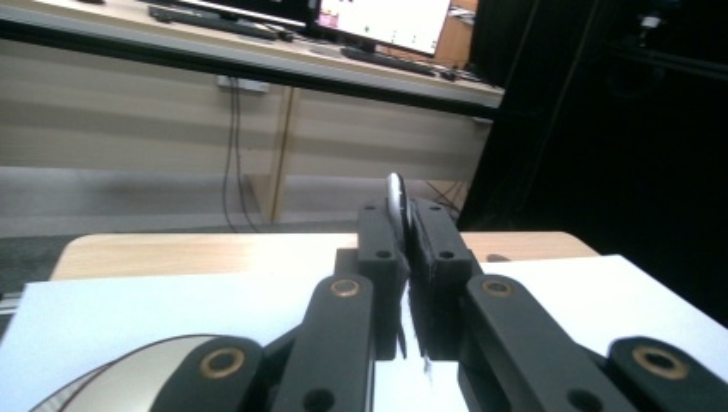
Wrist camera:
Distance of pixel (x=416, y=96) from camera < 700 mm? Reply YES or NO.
NO
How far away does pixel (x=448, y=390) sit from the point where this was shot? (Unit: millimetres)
About 312 mm.
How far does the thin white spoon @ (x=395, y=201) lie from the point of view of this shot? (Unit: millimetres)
Depth: 110 mm.
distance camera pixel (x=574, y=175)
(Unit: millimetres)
Depth: 1420 mm.
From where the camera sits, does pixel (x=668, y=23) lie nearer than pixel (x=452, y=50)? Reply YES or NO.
YES
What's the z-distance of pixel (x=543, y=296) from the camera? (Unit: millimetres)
469 mm from the camera.
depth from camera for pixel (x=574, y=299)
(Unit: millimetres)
I'd estimate 479 mm.
